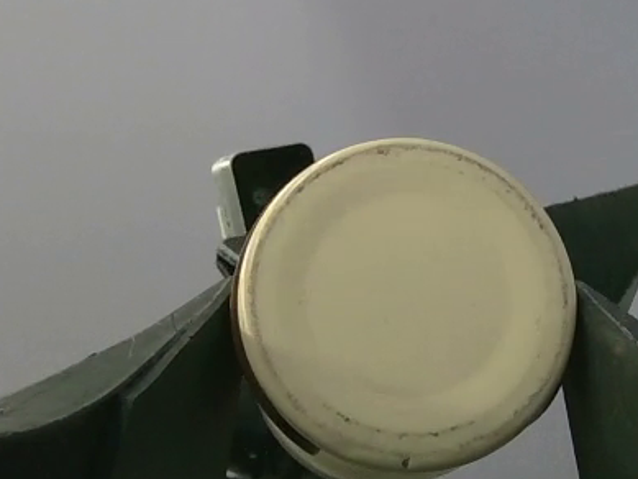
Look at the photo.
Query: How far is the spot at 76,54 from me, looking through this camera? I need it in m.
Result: Depth: 0.670 m.
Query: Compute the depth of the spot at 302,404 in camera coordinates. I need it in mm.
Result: About 114 mm.
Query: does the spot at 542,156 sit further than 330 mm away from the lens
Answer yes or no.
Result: Yes
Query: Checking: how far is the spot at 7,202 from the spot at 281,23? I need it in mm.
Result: Best guess: 326 mm.
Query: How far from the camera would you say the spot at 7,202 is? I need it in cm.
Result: 68.5 cm, roughly.
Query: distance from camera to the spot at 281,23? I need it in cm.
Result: That's 66.0 cm.
